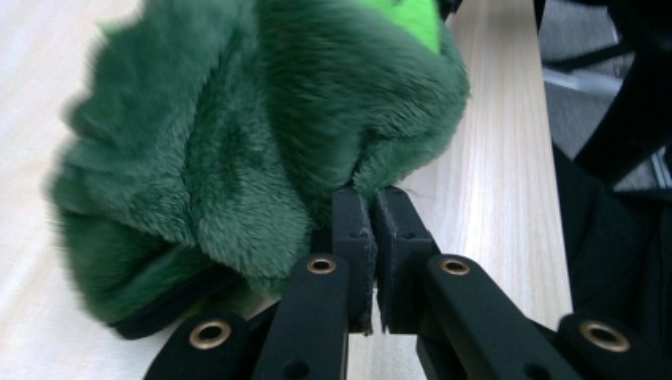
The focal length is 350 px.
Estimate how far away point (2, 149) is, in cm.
15.7
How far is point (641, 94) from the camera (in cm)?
32.8
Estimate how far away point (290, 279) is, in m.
0.068
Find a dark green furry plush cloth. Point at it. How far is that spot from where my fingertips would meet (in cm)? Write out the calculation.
Where the fingertips would meet: at (365, 213), depth ~ 11.4 cm
Dark green furry plush cloth: at (265, 102), depth ~ 9.5 cm
Ahead = object depth - fingertip depth = 9.5 - 11.4 = -1.9 cm
Right of the fingertips ~ -2.9 cm
Down from the fingertips ~ -3.2 cm
Total distance = sqrt(ahead**2 + right**2 + down**2) = sqrt((-1.9)**2 + (-2.9)**2 + (-3.2)**2) = 4.7 cm
